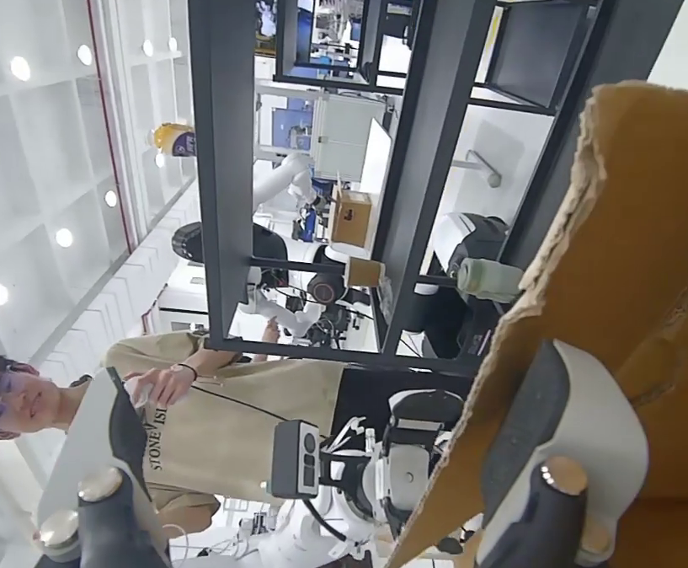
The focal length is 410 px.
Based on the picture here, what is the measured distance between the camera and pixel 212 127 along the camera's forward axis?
0.547m

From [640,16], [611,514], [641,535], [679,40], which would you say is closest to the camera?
[611,514]

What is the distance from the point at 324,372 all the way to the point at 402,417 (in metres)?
0.548

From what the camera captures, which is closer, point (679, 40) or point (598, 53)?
point (679, 40)

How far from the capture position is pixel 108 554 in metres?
0.060

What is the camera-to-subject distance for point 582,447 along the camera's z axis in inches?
2.85

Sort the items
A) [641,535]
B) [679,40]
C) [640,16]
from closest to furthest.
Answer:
[641,535] < [679,40] < [640,16]

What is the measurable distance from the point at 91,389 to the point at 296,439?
0.893ft

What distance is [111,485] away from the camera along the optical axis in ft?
0.238

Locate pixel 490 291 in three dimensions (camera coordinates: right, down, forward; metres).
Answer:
(0.308, 0.020, 0.853)

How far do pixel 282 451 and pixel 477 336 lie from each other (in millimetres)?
1046

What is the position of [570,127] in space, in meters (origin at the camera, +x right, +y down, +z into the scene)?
(0.472, -0.322, 0.856)

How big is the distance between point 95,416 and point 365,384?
819mm

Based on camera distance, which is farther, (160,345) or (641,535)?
(160,345)

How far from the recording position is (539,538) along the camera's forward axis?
0.200ft

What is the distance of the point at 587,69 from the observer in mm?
834

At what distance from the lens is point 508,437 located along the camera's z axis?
0.090m

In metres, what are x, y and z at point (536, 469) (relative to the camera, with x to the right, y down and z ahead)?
(0.035, 0.034, 0.070)

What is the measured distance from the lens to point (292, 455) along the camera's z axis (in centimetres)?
34.1

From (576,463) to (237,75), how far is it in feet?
2.297

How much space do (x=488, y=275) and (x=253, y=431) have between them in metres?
0.574

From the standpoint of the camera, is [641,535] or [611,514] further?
[641,535]

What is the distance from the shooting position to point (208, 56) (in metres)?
0.511
